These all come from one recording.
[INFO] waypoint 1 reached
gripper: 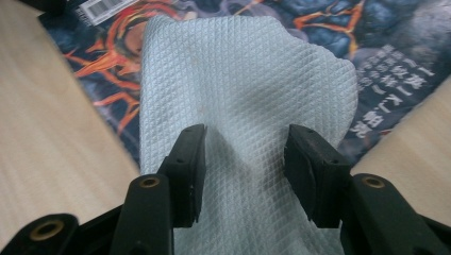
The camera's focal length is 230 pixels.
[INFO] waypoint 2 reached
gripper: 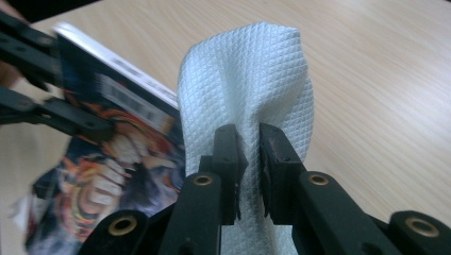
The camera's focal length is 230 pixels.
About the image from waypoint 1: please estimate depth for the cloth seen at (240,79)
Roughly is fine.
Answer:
About 9 centimetres
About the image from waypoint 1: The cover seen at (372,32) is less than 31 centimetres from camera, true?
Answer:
Yes
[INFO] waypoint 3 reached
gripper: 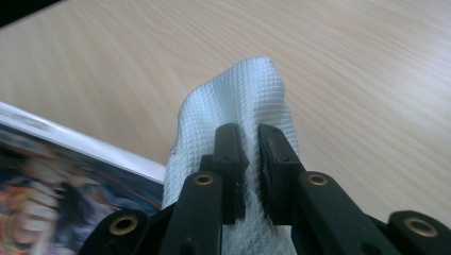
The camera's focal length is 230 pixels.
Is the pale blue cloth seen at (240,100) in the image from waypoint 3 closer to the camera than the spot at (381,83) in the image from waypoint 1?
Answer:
Yes
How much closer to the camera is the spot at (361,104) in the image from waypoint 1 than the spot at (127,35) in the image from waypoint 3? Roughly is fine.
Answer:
19 centimetres
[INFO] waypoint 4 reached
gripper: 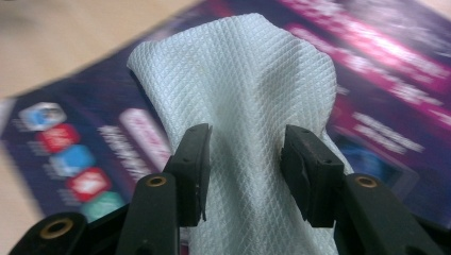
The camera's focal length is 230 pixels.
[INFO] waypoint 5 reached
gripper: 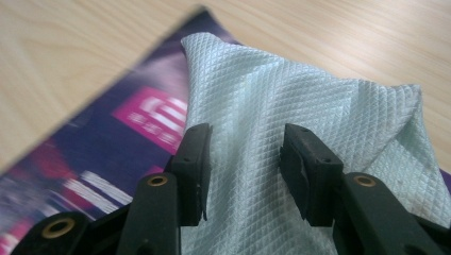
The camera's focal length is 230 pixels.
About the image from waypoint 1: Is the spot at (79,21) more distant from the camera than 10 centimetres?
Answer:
Yes
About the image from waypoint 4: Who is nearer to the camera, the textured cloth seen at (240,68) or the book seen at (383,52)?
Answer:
The textured cloth
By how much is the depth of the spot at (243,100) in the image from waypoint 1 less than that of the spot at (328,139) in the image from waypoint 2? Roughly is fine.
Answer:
13 centimetres
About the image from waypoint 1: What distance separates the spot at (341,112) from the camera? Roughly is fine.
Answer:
About 9 centimetres
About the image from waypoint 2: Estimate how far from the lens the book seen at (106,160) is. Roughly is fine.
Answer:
About 18 centimetres
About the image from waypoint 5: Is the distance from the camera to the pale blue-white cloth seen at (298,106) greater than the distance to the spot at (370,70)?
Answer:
No
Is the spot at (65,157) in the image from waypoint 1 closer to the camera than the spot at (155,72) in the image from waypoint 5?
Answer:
Yes
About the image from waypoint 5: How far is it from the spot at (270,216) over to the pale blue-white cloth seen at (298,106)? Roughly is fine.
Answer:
About 5 centimetres
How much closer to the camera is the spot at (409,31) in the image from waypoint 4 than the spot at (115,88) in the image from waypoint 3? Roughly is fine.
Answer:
11 centimetres
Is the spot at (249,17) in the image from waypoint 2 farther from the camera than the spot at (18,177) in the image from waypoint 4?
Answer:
Yes
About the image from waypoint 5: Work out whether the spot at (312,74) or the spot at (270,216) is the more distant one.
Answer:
The spot at (312,74)
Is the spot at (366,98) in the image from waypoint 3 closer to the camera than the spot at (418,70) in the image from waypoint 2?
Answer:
Yes
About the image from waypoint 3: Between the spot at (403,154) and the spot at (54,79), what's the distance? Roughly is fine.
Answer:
About 38 centimetres
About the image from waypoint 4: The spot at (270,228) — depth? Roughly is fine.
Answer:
About 8 centimetres
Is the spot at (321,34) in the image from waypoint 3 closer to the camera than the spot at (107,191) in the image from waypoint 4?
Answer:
No
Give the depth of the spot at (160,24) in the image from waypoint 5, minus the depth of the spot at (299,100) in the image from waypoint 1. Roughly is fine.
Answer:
8 centimetres
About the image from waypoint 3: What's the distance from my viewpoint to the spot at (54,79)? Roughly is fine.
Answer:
About 29 centimetres
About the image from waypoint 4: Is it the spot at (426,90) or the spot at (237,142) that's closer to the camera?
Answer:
The spot at (237,142)
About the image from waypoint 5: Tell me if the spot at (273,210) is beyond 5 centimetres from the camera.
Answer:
Yes
